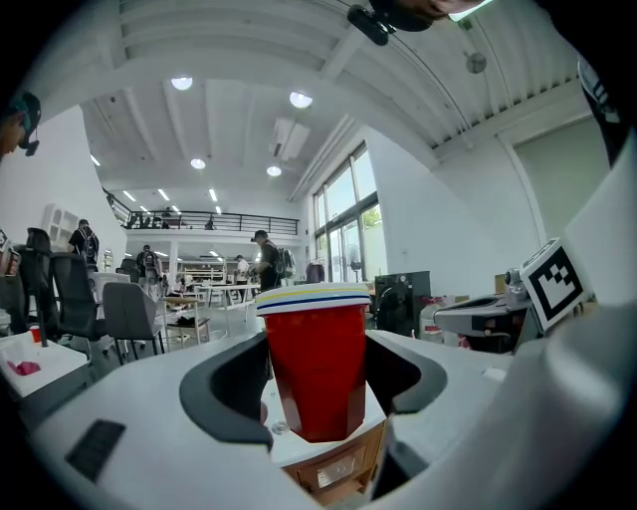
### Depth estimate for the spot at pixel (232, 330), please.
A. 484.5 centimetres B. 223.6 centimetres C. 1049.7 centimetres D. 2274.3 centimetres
B

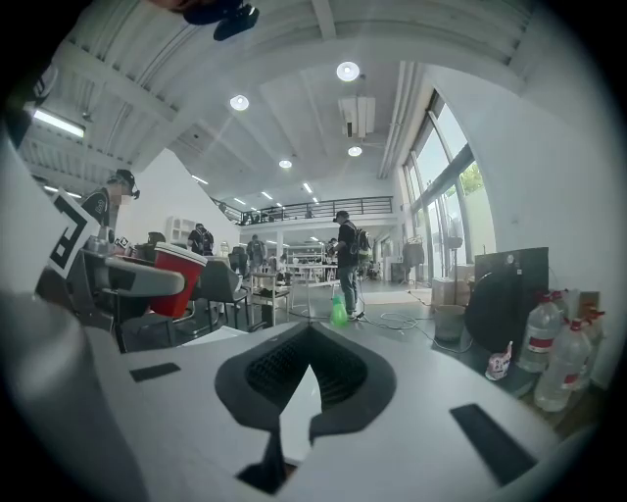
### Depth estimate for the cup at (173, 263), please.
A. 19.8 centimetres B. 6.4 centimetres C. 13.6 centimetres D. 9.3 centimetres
C

